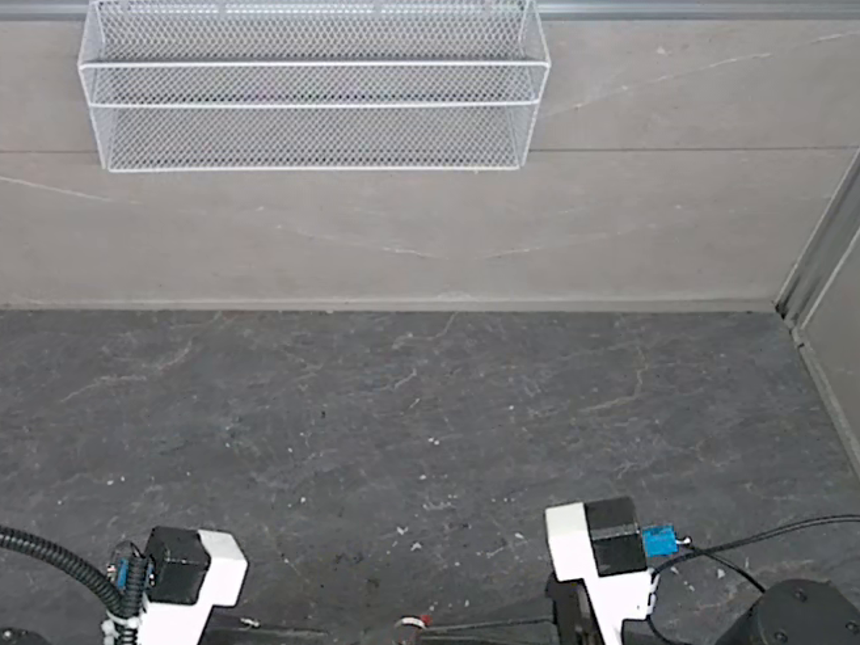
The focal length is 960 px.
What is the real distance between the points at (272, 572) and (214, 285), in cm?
42.2
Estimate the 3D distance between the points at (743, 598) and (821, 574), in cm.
9.0
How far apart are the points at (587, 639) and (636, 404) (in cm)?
66.7
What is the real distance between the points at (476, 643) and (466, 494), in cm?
52.7
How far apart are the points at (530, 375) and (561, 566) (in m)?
0.69
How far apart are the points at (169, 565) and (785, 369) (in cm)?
97.2
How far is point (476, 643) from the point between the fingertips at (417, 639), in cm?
3.5
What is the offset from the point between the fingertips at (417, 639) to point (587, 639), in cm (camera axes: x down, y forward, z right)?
-0.6, -2.1, 9.2
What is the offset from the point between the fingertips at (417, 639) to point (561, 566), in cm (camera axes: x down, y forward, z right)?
-5.2, -5.8, 6.7
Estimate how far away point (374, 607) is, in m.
0.97
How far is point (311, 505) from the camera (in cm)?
104.6
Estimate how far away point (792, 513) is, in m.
1.04
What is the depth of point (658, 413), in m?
1.13
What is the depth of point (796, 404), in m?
1.15
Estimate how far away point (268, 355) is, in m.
1.19
